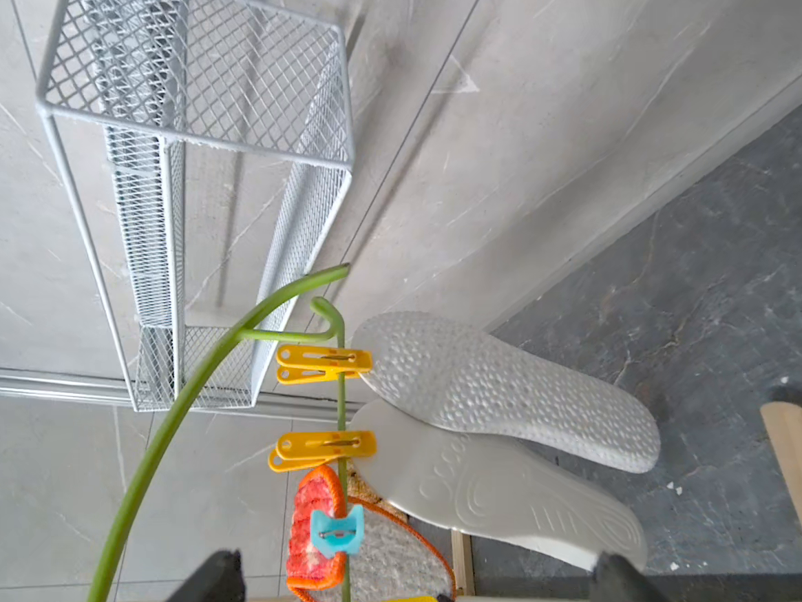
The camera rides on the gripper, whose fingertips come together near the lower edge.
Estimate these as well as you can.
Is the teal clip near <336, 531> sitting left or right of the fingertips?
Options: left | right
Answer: left
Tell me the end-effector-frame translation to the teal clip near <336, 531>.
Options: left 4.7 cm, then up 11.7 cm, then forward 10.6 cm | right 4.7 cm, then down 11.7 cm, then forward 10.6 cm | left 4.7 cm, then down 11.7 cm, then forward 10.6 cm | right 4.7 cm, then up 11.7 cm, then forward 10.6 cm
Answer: left 4.7 cm, then down 11.7 cm, then forward 10.6 cm
